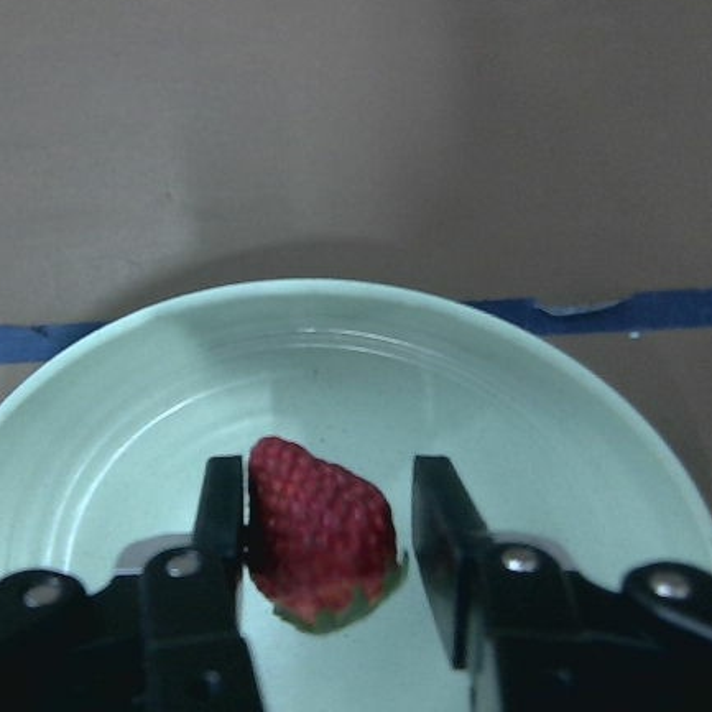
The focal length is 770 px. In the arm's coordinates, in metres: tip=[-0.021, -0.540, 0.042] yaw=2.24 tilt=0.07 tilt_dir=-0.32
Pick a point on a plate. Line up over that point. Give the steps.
Plate: pixel (370, 374)
Spot straight below the gripper: (332, 501)
Offset right in the picture ≈ 0.009 m
Offset up in the picture ≈ 0.017 m
Picture right, in the arm's axes = (cos(yaw), sin(yaw)) = (cos(2.24), sin(2.24)) = (-0.620, 0.784)
Picture up, in the arm's axes = (-sin(yaw), cos(yaw)) = (-0.784, -0.620)
Move = offset right × picture right + offset up × picture up = 0.009 × (-0.620, 0.784) + 0.017 × (-0.784, -0.620) = (-0.019, -0.003) m
Target = tip + move = (-0.021, -0.540) + (-0.019, -0.003) = (-0.040, -0.543) m
Distance to move = √((-0.019)² + (-0.003)²) = 0.019 m
Lined up already (within 0.02 m)? 0.019 < 0.02, so yes
